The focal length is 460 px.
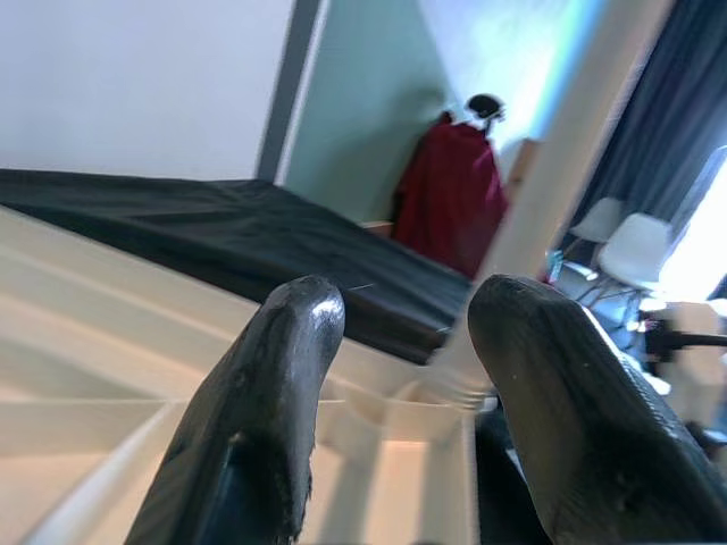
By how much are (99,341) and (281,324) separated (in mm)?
247

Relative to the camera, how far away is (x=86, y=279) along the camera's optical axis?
11.54 inches

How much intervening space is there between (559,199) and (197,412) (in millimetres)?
247

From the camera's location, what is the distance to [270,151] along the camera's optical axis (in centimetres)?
87.3

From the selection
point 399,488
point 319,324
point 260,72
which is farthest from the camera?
point 260,72

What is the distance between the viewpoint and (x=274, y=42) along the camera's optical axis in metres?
0.806

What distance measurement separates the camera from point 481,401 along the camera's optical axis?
0.907 ft

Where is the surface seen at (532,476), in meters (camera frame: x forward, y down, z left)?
(0.072, 0.032, -0.025)

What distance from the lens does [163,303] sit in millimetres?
293

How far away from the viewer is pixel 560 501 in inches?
2.57

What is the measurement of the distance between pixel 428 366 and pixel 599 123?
173 mm

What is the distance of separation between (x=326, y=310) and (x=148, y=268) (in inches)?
9.90

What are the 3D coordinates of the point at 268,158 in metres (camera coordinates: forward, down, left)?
(0.873, -0.219, 0.198)

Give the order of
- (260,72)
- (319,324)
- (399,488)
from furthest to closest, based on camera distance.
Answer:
(260,72), (399,488), (319,324)

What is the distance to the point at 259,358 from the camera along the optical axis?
0.066 m

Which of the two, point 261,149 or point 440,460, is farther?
point 261,149

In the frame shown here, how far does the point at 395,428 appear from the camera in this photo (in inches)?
10.44

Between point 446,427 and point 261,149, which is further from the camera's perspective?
point 261,149

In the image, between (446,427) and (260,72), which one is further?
(260,72)

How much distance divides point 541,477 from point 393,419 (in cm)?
20.3

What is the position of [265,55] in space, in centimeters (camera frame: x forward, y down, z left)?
(80.1, -38.6, 18.9)

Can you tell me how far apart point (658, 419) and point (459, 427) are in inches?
8.84

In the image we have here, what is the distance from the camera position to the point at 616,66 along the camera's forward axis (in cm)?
23.6
